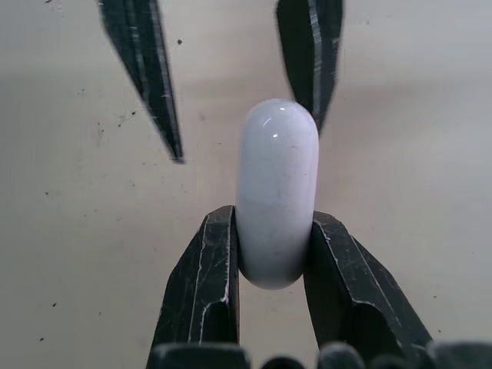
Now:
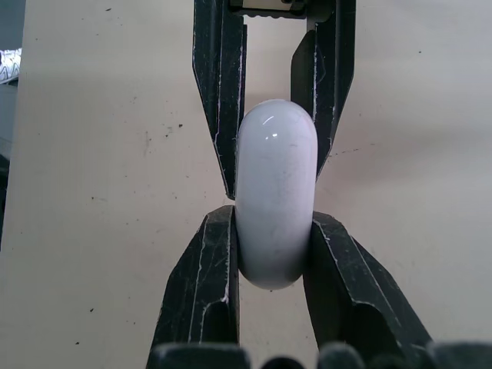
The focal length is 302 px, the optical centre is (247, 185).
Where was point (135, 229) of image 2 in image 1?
[94, 221]
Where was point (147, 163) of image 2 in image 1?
[102, 154]
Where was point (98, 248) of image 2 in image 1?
[57, 244]
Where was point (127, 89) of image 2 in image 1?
[74, 82]
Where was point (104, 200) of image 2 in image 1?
[60, 195]
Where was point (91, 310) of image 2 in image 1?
[55, 306]
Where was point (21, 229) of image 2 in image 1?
out of view
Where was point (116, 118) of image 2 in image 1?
[65, 112]
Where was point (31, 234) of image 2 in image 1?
out of view
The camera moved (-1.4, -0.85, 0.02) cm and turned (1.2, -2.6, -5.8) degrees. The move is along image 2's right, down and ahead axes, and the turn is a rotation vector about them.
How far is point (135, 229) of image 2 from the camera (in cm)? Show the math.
Same point in image 1: (94, 221)
Lens distortion: small
Corrected for the turn = (94, 221) rotated by (-1.2, 2.6, 5.8) degrees = (107, 212)
Shift in x = 107 - 135 = -28 px
Pixels from centre = 107 - 247 = -140 px
Depth = (focal length · move right - pixels from centre · move ahead) / shift = (302 · (-1.4) - (-140) · 0.02) / (-28) = (-422.8 - (-2.8)) / (-28) = -420 / (-28) = 15.0 cm
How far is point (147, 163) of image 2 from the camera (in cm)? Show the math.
Same point in image 1: (102, 154)
Lens distortion: small
Corrected for the turn = (102, 154) rotated by (-1.2, 2.6, 5.8) degrees = (122, 147)
Shift in x = 122 - 147 = -25 px
Pixels from centre = 122 - 247 = -125 px
Depth = (focal length · move right - pixels from centre · move ahead) / shift = (302 · (-1.4) - (-125) · 0.02) / (-25) = (-422.8 - (-2.5)) / (-25) = -420.3 / (-25) = 16.8 cm
